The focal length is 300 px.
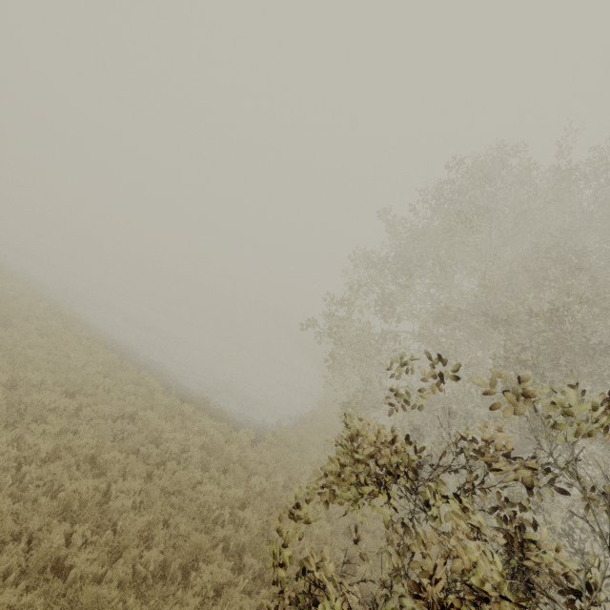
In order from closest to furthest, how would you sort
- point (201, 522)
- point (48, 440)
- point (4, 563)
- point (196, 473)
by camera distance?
point (4, 563) → point (48, 440) → point (201, 522) → point (196, 473)

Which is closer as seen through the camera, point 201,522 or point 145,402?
point 201,522

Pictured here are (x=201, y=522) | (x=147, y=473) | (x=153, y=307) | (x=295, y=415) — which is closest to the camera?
(x=201, y=522)

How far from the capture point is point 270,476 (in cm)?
998

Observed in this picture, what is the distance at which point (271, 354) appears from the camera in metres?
30.0

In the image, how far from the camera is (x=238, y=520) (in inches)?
302

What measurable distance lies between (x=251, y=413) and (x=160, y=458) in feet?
21.7

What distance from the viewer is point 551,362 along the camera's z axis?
333 inches

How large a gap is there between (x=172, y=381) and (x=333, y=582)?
1280cm

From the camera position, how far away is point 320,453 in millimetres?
12484

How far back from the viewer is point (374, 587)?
7.18 meters

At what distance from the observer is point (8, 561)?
4551mm

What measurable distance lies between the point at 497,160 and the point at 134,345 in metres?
19.4

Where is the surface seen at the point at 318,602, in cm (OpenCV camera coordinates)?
(12, 252, 258)

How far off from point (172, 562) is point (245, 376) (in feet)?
44.7

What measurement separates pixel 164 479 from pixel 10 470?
291 cm

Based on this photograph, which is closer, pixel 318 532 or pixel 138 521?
pixel 138 521

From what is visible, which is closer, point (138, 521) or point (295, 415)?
point (138, 521)

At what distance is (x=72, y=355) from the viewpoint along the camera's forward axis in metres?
10.5

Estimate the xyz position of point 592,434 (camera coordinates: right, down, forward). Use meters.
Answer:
(1.75, 0.79, 1.86)

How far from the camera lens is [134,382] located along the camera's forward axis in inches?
447

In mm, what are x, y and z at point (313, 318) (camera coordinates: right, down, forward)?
(415, 708, 15625)

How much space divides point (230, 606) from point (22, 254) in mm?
24848
